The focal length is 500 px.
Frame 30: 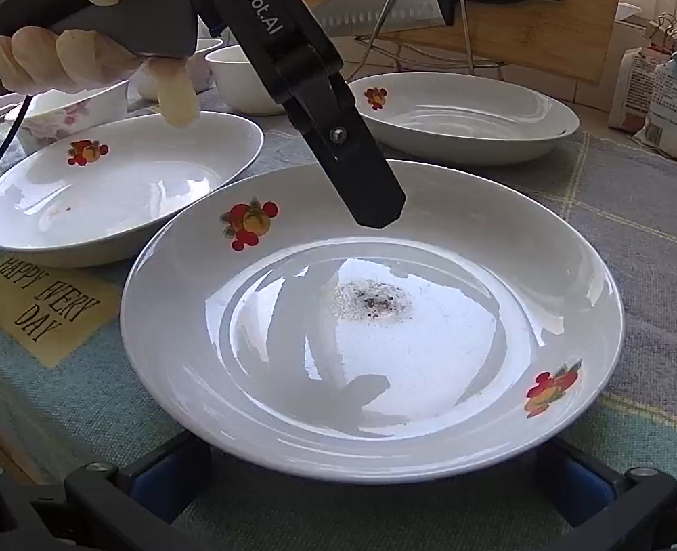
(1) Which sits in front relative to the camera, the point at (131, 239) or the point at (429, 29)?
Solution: The point at (131, 239)
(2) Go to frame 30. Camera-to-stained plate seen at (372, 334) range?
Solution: 18.4 centimetres
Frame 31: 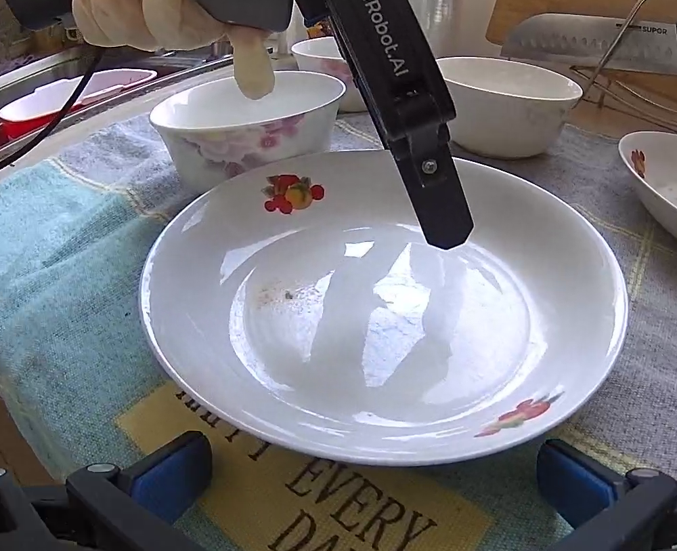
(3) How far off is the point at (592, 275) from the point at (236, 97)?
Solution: 24.0 centimetres
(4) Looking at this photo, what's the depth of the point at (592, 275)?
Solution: 17.1 centimetres
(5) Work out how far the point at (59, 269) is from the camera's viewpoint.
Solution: 23.2 centimetres
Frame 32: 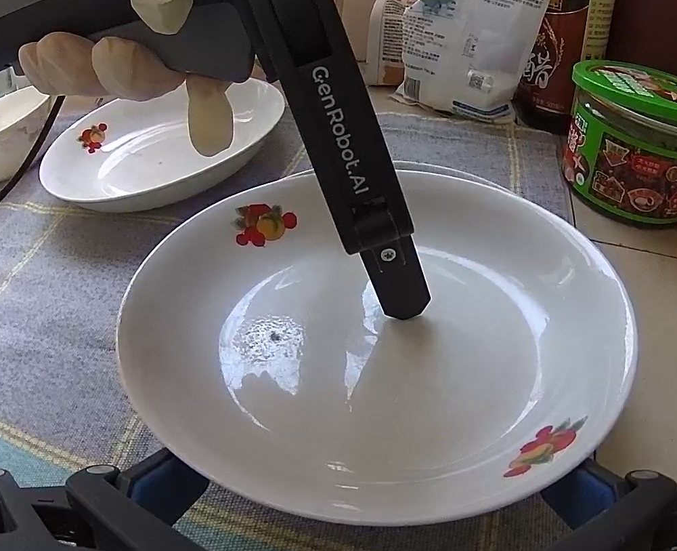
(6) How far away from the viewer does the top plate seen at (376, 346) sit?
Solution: 15.3 centimetres
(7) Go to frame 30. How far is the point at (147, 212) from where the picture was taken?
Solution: 27.1 centimetres
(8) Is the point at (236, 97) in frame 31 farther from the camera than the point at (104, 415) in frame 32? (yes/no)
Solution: Yes
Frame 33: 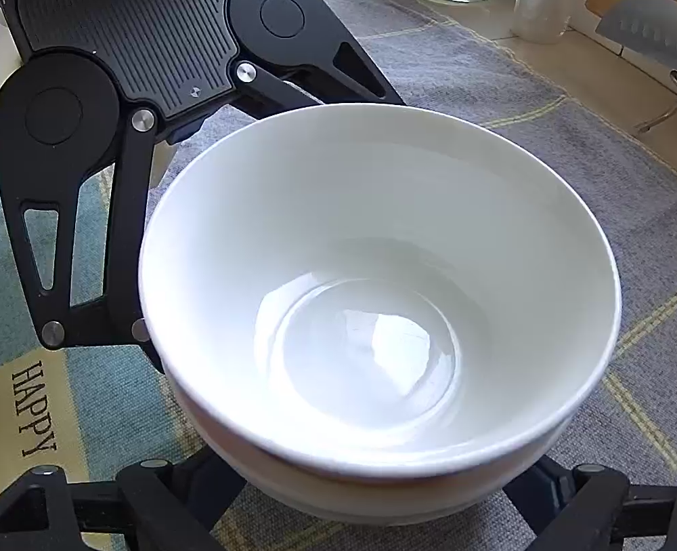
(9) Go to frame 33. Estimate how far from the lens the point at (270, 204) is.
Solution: 12.9 centimetres
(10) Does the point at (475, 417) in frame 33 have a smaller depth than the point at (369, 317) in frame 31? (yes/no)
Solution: Yes
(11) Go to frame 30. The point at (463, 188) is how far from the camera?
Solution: 23.1 centimetres
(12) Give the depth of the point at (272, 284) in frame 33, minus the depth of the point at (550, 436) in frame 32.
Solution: 2.0 centimetres
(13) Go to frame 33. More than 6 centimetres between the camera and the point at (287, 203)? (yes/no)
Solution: Yes
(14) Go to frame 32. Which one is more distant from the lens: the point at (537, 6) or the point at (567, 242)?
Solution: The point at (537, 6)
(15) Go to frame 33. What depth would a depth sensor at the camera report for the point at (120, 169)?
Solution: 13.7 centimetres
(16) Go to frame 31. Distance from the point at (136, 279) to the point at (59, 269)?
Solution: 5.1 centimetres
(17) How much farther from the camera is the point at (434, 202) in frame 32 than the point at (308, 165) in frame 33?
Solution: 6.7 centimetres
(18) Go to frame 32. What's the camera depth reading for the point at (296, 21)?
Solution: 10.9 centimetres
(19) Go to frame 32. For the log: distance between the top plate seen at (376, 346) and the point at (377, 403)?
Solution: 2.0 centimetres
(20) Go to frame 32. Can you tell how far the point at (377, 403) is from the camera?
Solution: 13.8 centimetres
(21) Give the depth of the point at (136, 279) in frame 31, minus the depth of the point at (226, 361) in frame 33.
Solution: 10.9 centimetres
